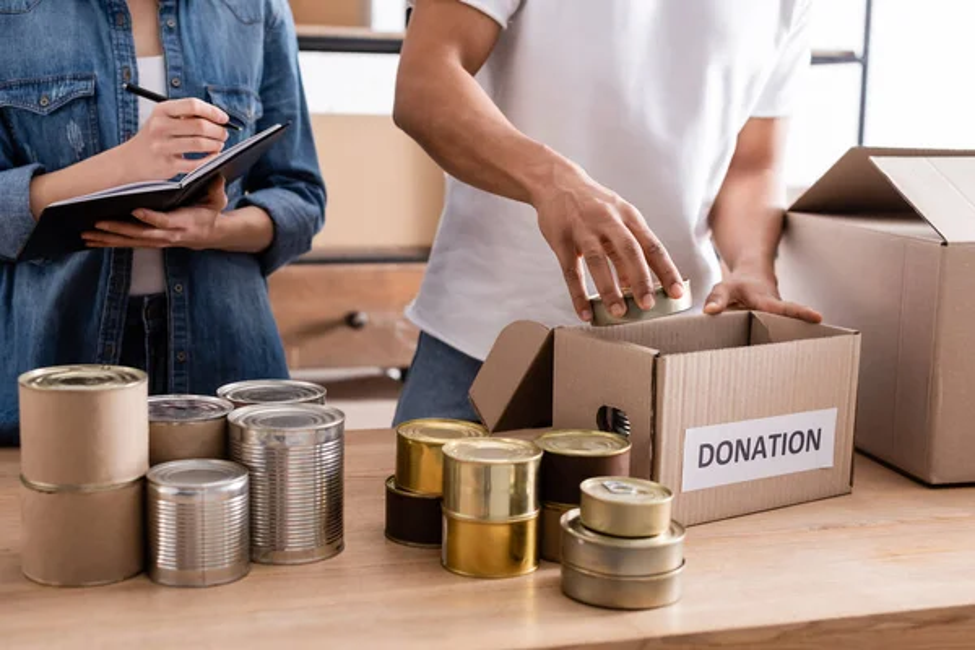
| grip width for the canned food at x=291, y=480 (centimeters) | 7 |
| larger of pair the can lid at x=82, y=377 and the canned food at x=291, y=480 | canned food |
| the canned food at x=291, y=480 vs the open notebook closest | canned food |
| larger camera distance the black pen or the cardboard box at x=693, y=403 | black pen |
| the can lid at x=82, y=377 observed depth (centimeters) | 126 |
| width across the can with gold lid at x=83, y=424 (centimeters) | 9 |
